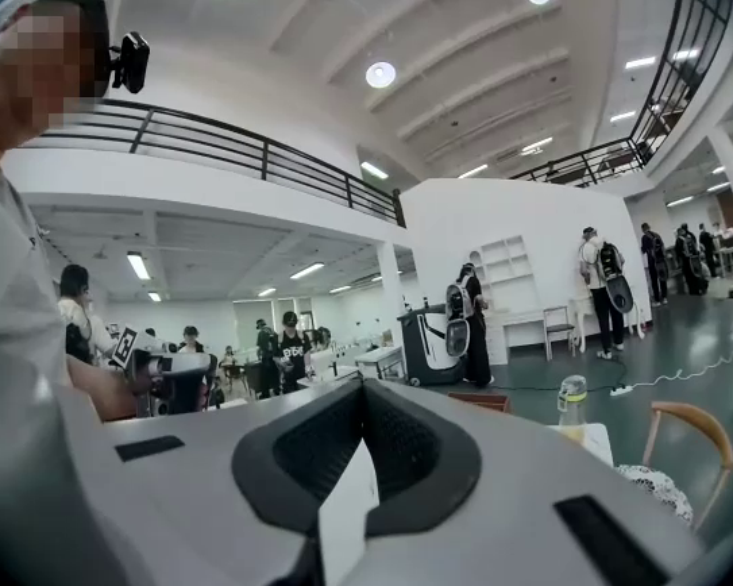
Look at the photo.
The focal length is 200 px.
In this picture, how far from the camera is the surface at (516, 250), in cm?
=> About 275.4 cm.
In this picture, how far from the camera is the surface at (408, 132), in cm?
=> About 475.4 cm.
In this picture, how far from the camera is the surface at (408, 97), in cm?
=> About 383.4 cm.
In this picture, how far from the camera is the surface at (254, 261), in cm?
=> About 353.9 cm.
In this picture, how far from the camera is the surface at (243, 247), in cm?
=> About 294.6 cm.
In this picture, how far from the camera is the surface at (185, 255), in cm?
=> About 264.6 cm.
